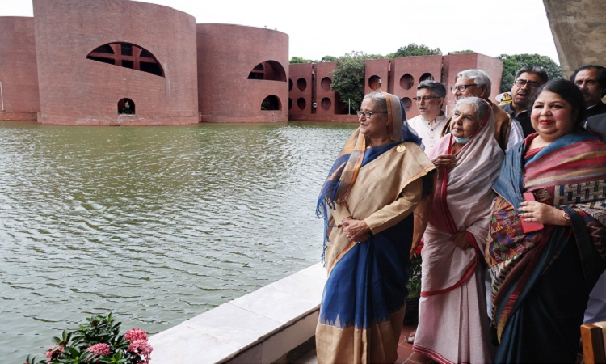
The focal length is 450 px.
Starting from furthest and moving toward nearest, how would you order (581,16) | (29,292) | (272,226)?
(272,226) → (29,292) → (581,16)

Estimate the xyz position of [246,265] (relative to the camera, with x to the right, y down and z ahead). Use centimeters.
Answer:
(-64, 96, 518)

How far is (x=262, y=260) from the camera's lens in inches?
211

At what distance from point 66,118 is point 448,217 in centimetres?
2103

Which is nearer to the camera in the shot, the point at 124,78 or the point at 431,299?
the point at 431,299

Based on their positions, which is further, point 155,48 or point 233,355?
point 155,48

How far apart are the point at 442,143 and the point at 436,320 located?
93 centimetres

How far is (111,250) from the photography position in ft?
18.1

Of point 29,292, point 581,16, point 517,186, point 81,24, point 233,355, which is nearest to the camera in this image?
point 517,186

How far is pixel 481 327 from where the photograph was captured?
2.25 m

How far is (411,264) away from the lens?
294cm

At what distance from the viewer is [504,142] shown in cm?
234

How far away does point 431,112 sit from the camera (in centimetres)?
275

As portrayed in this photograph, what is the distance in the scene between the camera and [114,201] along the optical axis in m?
7.72

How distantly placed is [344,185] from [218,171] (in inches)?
335

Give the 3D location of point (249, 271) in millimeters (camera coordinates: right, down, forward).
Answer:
(-596, 990, 5027)

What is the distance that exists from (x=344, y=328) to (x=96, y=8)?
69.2 ft

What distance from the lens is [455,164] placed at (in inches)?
87.7

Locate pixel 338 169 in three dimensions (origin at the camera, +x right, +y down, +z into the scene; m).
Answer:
(0.17, -0.06, 2.16)

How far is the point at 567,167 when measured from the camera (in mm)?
1688

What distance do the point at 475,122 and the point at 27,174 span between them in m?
9.72

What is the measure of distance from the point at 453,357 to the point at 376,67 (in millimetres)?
27749

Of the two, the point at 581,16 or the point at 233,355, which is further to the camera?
the point at 581,16
